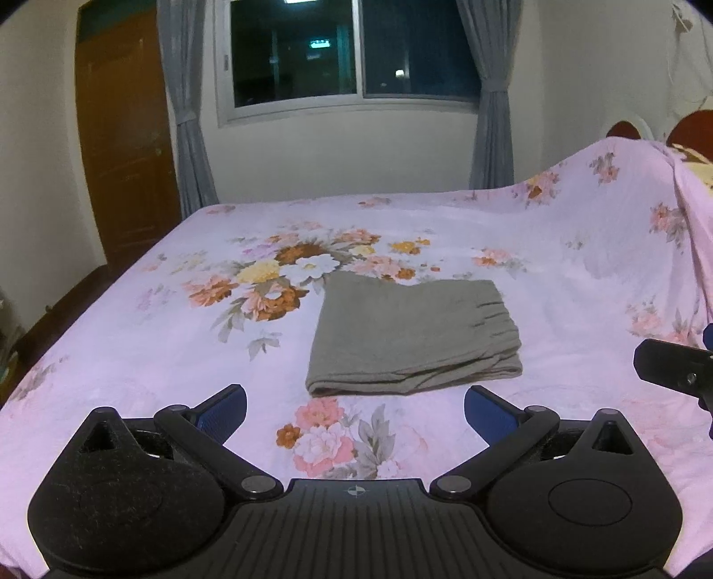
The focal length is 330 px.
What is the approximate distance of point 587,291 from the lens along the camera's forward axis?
0.588m

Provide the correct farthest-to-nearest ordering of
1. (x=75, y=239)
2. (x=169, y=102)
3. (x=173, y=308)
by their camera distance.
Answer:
1. (x=75, y=239)
2. (x=169, y=102)
3. (x=173, y=308)

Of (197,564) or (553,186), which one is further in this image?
(553,186)

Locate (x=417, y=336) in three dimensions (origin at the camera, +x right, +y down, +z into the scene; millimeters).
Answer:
(86, 41, 458)

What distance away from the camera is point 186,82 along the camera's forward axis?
141.0 centimetres

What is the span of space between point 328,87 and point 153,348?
1.879 metres

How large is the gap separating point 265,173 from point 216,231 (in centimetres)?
107.0

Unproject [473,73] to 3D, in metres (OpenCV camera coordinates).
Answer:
(0.754, -1.500, 1.647)

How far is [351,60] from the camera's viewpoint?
5.345 ft

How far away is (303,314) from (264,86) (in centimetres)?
182.8

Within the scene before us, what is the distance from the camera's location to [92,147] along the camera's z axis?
1.612 metres

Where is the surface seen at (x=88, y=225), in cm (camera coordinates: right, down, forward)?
(-208.9, -63.6, 190.6)

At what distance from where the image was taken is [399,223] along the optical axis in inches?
38.14

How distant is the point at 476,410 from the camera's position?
0.415 feet

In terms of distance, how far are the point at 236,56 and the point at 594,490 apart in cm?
233.7

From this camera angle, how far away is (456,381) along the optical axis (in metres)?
0.420

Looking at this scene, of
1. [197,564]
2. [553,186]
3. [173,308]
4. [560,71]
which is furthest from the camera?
[560,71]

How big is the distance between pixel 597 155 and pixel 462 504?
102.8 cm

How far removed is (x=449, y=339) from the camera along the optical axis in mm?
441

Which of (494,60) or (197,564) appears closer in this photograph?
(197,564)

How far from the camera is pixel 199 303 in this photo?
2.077ft

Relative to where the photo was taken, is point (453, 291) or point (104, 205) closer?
point (453, 291)

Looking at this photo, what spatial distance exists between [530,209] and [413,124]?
1209 mm
